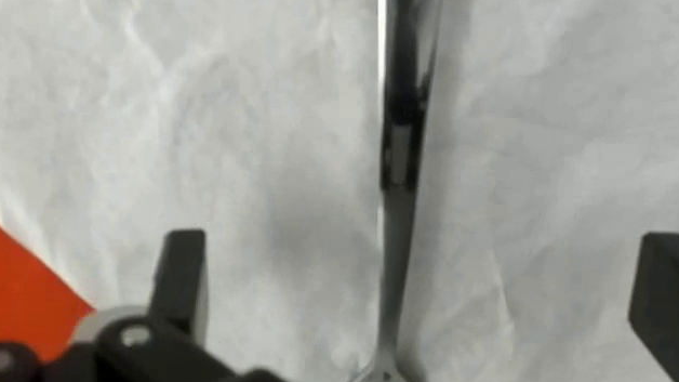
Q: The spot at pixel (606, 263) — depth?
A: In this image, the depth of the spot at pixel (606, 263) is roughly 0.18m.
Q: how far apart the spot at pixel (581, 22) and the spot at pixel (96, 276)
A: From the spot at pixel (581, 22) to the spot at pixel (96, 276) it is 0.11m.
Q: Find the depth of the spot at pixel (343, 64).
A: The camera depth at the spot at pixel (343, 64) is 0.16m.
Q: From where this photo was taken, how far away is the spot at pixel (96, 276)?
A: From the viewpoint of this photo, the spot at pixel (96, 276) is 0.17m away.
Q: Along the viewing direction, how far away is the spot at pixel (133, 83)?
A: The range from the camera to the spot at pixel (133, 83) is 0.16m.
